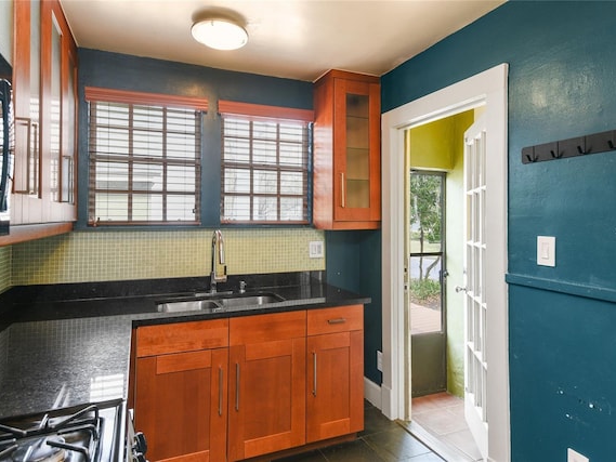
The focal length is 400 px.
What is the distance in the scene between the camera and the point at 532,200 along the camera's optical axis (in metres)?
1.76

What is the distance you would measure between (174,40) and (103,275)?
1469mm

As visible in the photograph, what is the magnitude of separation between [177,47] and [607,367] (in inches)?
104

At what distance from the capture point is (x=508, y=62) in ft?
6.16

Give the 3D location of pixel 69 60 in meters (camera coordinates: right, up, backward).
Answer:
(-1.23, 0.88, -2.06)

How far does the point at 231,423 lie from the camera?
2.15 metres

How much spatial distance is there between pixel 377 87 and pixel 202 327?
2.00 metres

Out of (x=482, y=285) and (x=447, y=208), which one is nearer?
(x=482, y=285)

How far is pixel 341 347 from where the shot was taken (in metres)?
2.42

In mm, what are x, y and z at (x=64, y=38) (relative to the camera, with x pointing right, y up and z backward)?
(-1162, 919, -1904)

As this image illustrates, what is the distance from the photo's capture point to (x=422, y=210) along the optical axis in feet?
11.3

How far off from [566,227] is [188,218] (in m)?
2.11

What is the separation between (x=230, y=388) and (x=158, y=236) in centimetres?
109

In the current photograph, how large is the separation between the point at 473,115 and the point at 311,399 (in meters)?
2.52

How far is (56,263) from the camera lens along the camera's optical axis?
236 centimetres

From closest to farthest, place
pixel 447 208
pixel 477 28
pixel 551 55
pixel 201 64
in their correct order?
pixel 551 55
pixel 477 28
pixel 201 64
pixel 447 208

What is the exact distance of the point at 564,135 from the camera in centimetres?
164

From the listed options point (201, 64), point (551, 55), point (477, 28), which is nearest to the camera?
point (551, 55)

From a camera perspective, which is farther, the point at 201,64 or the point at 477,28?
the point at 201,64

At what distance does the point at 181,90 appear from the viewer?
103 inches

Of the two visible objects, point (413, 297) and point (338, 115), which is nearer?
point (338, 115)

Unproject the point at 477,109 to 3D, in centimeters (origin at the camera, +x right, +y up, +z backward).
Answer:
(122, 87, -287)

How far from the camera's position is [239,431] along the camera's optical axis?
85.4 inches
